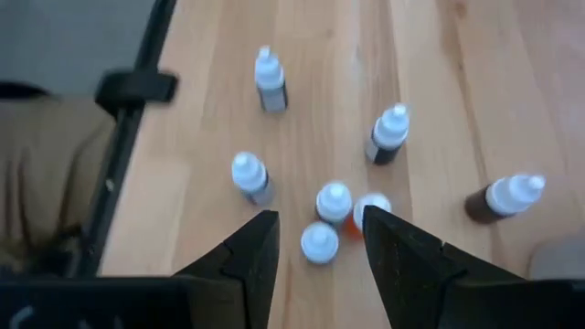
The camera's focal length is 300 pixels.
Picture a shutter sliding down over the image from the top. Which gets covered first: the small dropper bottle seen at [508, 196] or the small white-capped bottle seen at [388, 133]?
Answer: the small white-capped bottle
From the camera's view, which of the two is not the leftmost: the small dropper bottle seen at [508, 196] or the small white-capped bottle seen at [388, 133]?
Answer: the small dropper bottle
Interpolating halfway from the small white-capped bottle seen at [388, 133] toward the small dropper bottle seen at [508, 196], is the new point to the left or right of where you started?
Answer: right
